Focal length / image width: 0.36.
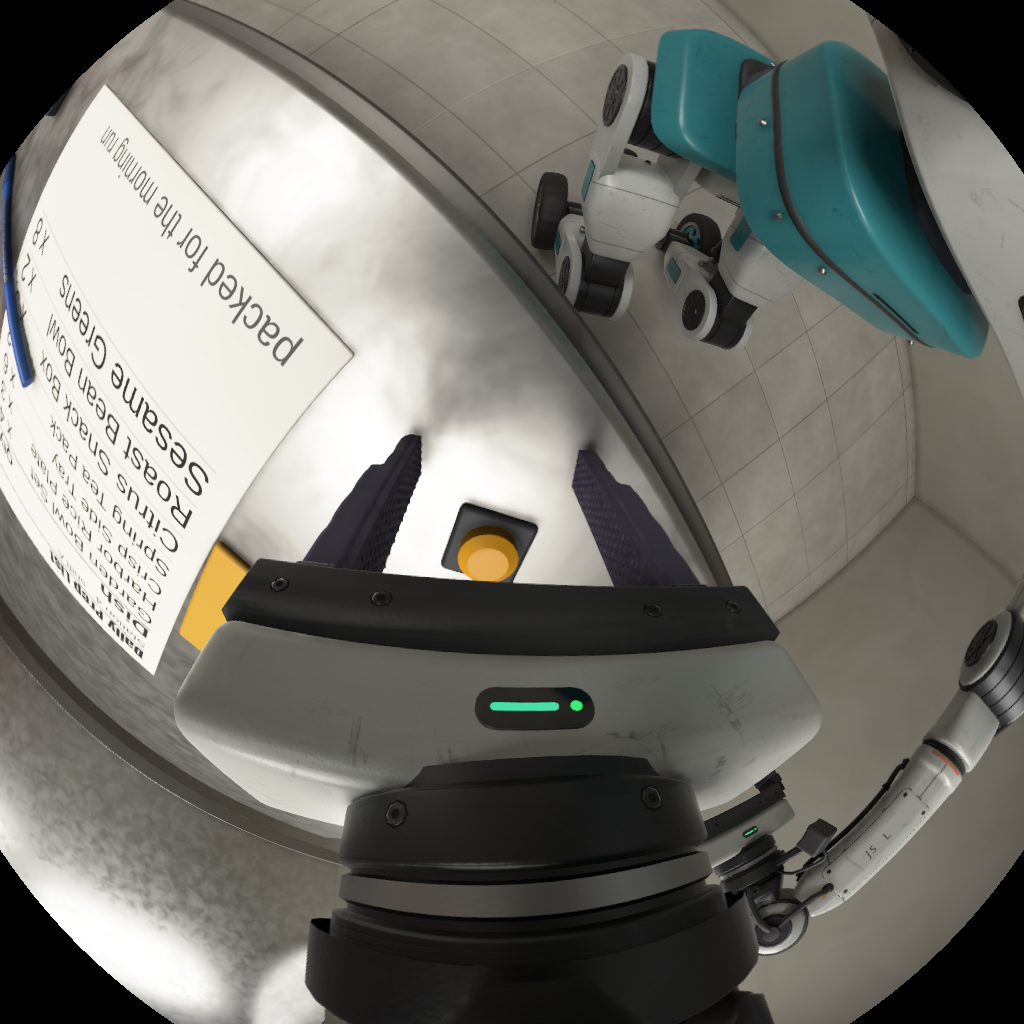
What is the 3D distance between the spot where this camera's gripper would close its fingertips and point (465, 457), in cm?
1.9

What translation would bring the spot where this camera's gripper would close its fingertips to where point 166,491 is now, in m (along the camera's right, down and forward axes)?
(-0.256, 0.013, -0.012)

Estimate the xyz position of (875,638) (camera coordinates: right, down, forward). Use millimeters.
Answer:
(1797, 626, 1115)

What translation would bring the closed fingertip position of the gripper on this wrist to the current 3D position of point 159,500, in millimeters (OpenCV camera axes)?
(-270, 20, -9)

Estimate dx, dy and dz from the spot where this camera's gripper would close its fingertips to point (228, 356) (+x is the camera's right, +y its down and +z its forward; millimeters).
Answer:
(-158, -62, -49)

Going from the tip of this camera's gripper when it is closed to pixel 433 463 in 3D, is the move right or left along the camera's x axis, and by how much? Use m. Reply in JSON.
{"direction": "left", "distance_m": 0.037}

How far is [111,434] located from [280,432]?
0.186 metres

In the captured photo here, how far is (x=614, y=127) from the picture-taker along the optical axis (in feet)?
0.813

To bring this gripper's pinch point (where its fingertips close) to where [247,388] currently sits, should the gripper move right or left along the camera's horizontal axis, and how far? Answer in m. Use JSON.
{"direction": "left", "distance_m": 0.147}

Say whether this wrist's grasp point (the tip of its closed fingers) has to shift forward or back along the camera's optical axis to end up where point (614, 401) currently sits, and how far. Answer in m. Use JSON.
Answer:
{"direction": "forward", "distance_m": 0.025}

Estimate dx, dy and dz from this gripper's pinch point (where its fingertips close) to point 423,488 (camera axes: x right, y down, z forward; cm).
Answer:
(-4.5, 1.5, 0.6)

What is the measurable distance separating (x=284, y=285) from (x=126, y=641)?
1.755 feet

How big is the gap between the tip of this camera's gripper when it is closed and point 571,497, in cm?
4.9

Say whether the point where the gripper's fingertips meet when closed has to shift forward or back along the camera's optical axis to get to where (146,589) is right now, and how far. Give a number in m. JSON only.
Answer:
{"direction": "forward", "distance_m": 0.035}

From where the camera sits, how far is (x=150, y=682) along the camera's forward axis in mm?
345

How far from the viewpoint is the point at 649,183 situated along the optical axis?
1.033 ft

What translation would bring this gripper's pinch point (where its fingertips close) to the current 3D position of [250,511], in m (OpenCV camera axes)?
(-0.174, 0.028, 0.006)

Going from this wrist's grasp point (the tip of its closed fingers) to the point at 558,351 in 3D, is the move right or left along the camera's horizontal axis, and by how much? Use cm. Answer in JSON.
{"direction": "right", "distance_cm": 3.1}

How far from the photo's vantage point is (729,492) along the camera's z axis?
3.961 feet

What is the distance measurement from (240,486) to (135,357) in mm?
133
